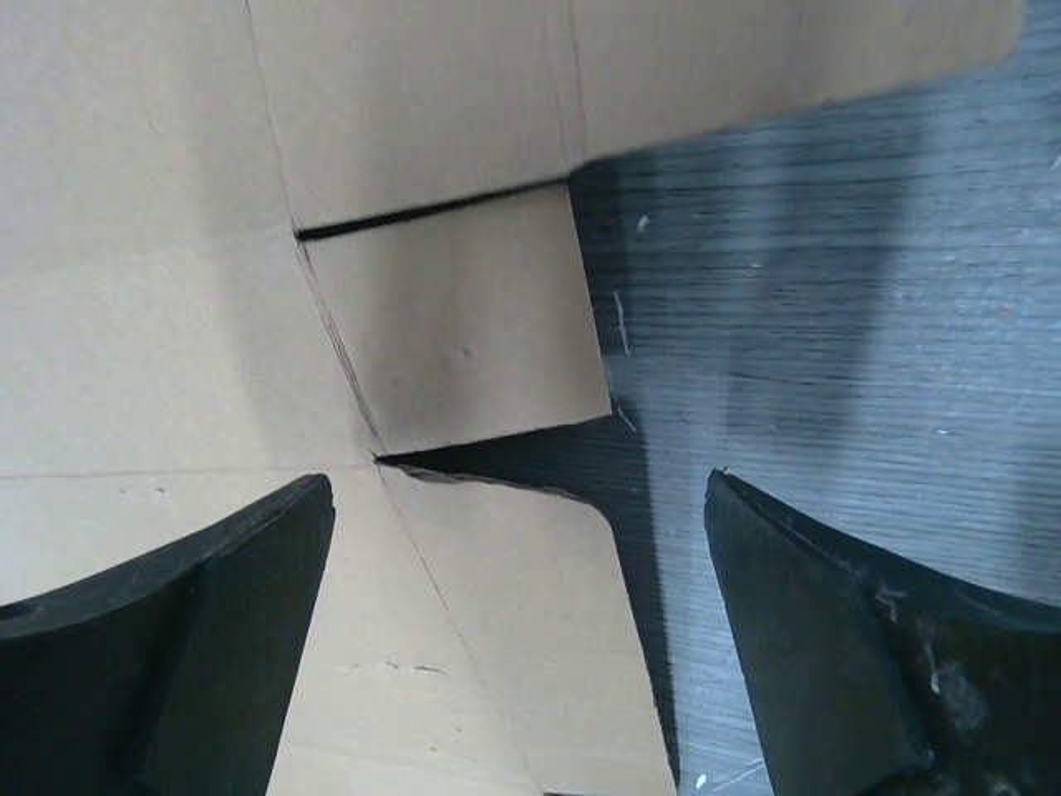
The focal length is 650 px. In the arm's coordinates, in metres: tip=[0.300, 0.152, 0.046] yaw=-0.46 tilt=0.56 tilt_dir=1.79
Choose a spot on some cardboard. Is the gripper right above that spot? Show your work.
Cardboard: pixel (355, 120)
Spot straight below the gripper: (560, 419)
Offset right in the image ≈ -0.038 m
Offset up in the image ≈ 0.076 m
Image right, in the arm's axes = (cos(yaw), sin(yaw)) = (cos(-0.46), sin(-0.46)) = (0.896, -0.444)
Image up, in the arm's axes = (-sin(yaw), cos(yaw)) = (0.444, 0.896)
Move = offset right × image right + offset up × image up = -0.038 × (0.896, -0.444) + 0.076 × (0.444, 0.896) = (0.000, 0.085) m
Target = tip + move = (0.300, 0.152) + (0.000, 0.085) = (0.300, 0.237) m
Length of the move = √(0.000² + 0.085²) = 0.085 m
Lined up (within 0.02 m)? 0.085 ≥ 0.02, so no
